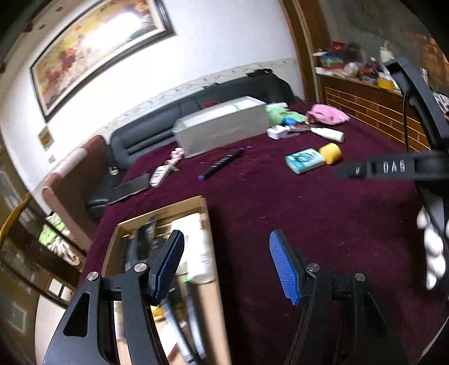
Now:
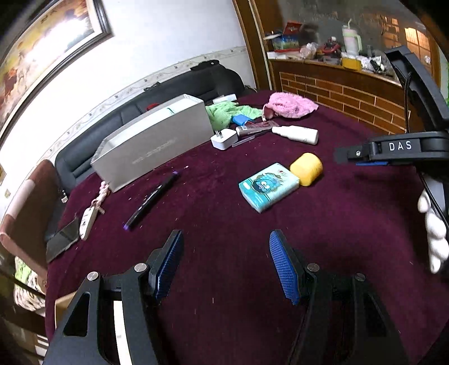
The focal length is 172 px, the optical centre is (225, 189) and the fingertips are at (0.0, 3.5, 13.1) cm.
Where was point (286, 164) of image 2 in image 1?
[318, 151]
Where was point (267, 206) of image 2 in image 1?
[303, 170]
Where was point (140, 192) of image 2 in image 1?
[211, 159]
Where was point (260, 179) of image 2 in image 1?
[299, 155]
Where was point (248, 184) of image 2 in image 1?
[291, 157]
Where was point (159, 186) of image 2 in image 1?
[229, 155]
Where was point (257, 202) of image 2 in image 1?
[296, 166]
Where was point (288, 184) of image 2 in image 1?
[317, 159]
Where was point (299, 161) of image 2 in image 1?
[326, 147]
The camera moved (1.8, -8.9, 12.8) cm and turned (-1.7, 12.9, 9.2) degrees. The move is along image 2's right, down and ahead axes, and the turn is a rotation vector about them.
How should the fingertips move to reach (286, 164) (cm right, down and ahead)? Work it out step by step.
Match in image 1: (318, 151)
Lens distortion: too large to triangulate
Estimated depth ≈ 27.8 cm
Right of the camera ≈ 10.4 cm
Down from the camera ≈ -4.2 cm
From the fingertips = (right, down, depth) - fingertips = (10.4, -4.2, 27.8) - (0.0, 3.5, 13.1) = (10.4, -7.7, 14.7) cm
Would closing now pinch that exact spot? no
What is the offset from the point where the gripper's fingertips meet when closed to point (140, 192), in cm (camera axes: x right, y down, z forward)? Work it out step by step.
Match in image 1: (211, 159)
Lens distortion: small
With the camera's turn undone = (211, 159) rotated by (1.7, -12.9, -9.2) degrees = (165, 158)
Disparity in y = 158 - 192 = -34 px
Pixels from centre = 158 - 189 = -31 px
Depth = (focal length × move down - pixels from centre × move ahead) / disparity = (172 × (-8.9) - (-31) × 12.8) / (-34) = (-1530.8 - (-396.8)) / (-34) = -1134 / (-34) = 33.4 cm
Right of the camera ≈ -17.9 cm
Down from the camera ≈ 0.5 cm
From the fingertips = (right, down, depth) - fingertips = (-17.9, 0.5, 33.4) - (0.0, 3.5, 13.1) = (-17.9, -3.0, 20.3) cm
Would closing now pinch that exact spot? no
